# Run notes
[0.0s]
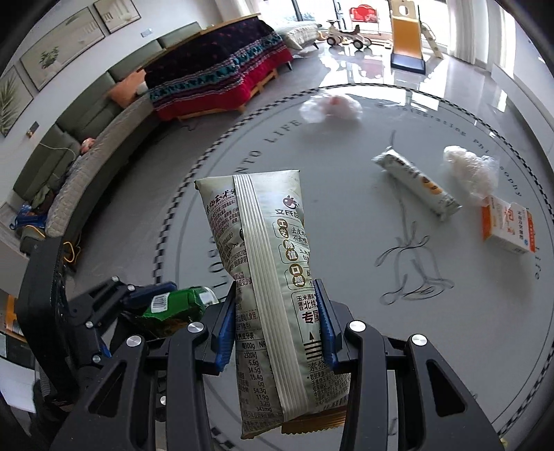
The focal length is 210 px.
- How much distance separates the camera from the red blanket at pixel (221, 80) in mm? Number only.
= 986
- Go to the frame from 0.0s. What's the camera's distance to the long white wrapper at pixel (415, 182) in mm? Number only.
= 223
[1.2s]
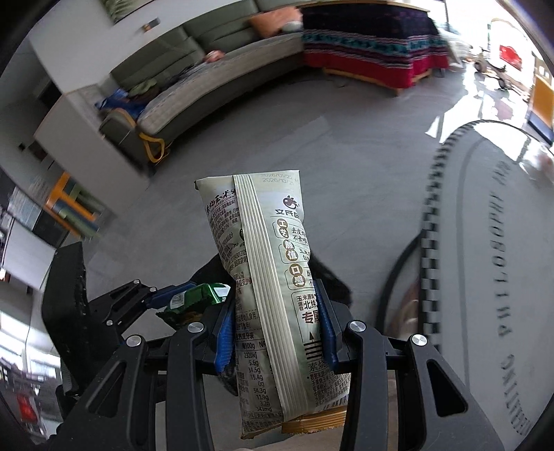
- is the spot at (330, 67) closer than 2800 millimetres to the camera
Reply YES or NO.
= YES
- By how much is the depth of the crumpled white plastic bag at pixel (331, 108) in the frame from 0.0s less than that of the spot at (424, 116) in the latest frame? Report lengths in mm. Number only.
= 508
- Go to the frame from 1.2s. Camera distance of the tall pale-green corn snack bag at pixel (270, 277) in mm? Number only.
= 100
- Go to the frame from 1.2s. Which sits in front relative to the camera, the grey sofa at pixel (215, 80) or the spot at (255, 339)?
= spot at (255, 339)
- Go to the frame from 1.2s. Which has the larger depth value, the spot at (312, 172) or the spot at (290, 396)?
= spot at (312, 172)
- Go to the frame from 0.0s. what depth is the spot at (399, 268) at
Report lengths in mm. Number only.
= 205
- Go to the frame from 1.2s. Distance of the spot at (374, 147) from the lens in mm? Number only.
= 832
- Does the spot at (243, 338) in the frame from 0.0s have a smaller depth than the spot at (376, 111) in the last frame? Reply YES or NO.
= YES
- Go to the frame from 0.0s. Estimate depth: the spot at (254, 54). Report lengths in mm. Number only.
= 1086
